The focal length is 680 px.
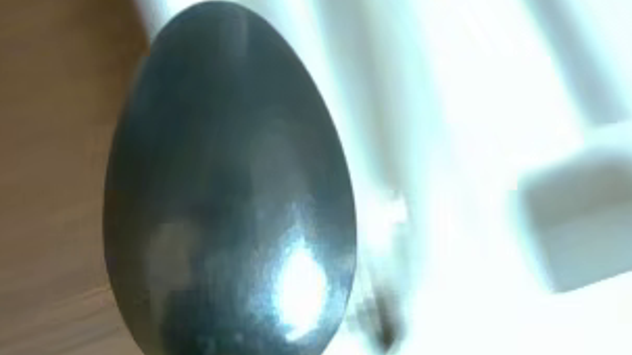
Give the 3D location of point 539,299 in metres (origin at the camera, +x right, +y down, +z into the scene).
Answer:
(0.092, 0.051, 0.294)

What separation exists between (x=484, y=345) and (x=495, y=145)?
0.293 ft

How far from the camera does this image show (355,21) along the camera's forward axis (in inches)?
11.38

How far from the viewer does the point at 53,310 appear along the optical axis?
29.7 centimetres

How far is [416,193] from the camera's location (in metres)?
0.301

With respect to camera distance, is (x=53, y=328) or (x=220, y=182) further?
(x=53, y=328)

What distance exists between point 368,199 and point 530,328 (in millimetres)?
93

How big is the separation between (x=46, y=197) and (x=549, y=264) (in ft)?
0.716

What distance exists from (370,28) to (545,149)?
0.301ft

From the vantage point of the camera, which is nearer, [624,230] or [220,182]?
[220,182]

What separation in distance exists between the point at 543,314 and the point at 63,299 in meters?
0.213

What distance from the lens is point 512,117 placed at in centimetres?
29.9

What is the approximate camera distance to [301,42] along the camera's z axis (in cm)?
28.8

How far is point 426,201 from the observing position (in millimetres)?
301

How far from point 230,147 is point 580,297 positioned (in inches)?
9.00

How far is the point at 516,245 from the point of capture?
304 millimetres

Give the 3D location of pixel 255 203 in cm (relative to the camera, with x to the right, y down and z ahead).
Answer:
(-0.7, 0.3, 7.6)

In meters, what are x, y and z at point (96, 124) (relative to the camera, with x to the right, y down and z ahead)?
(-0.096, -0.023, 0.289)

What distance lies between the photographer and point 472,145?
0.981 feet

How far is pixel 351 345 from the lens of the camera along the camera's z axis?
30.7 cm
